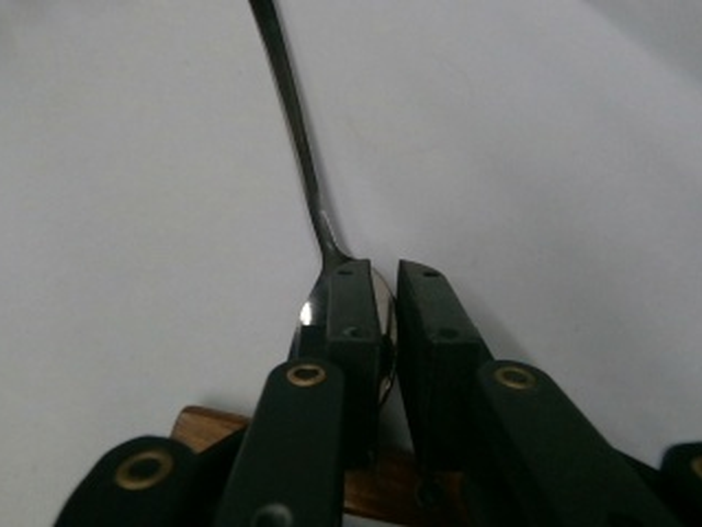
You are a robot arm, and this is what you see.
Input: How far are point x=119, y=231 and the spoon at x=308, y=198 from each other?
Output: 60 mm
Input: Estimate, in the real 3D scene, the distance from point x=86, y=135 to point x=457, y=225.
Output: 130 mm
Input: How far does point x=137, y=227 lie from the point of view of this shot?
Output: 144 mm
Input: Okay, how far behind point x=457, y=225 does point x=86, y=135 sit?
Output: 33 mm
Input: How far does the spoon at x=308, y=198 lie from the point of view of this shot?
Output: 140 mm
